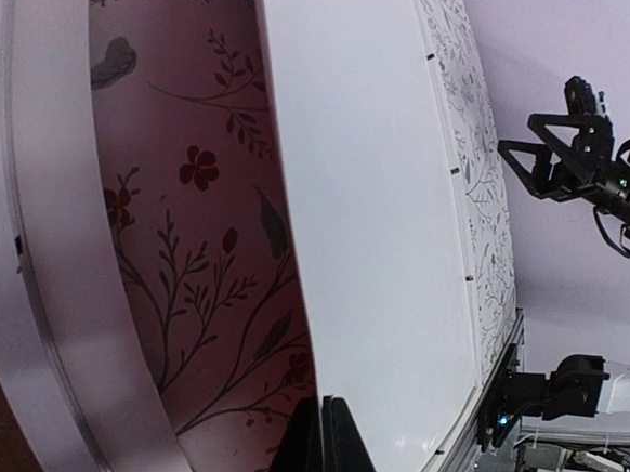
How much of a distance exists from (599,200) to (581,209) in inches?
8.74

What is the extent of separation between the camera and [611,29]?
402 mm

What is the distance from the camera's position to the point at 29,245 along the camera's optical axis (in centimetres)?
7.7

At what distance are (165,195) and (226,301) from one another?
45 mm

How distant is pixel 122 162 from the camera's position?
0.106 metres

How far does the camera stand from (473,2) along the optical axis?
1.755 ft

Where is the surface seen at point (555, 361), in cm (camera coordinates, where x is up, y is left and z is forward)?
(-24.4, -46.1, 57.9)

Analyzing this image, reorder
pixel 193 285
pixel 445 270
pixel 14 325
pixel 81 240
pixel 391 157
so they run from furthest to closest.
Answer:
1. pixel 445 270
2. pixel 391 157
3. pixel 193 285
4. pixel 81 240
5. pixel 14 325

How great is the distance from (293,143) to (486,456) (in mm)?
493

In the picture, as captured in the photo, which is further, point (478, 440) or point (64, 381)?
point (478, 440)

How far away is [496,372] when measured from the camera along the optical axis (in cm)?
43.1

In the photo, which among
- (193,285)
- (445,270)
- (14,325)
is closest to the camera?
(14,325)

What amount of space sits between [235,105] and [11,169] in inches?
3.57

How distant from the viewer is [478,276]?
15.08 inches

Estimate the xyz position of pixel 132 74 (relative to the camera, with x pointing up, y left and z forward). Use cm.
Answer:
(5.5, 6.3, 10.7)

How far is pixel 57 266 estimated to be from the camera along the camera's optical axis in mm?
84

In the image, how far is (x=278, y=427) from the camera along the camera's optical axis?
14.8cm

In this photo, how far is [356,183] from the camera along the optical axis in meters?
0.202

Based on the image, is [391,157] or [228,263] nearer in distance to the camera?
[228,263]

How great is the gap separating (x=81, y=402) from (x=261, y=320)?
0.256 feet

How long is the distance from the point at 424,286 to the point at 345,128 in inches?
5.22

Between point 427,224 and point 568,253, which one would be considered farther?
point 568,253

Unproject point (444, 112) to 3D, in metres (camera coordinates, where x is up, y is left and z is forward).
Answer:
(0.121, -0.126, 0.332)
